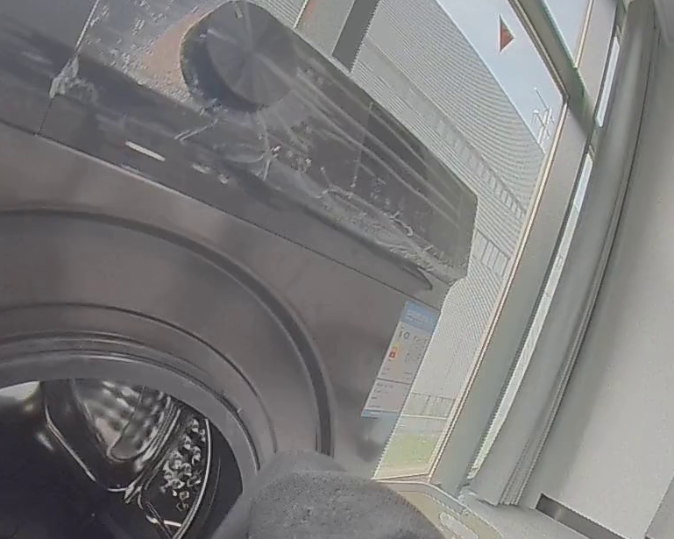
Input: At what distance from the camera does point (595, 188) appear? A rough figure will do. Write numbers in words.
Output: Two hundred five centimetres.
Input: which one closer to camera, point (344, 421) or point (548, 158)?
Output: Point (344, 421).
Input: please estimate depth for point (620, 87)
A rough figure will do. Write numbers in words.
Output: Two hundred five centimetres.
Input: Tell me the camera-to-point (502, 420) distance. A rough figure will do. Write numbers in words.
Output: Two hundred five centimetres.
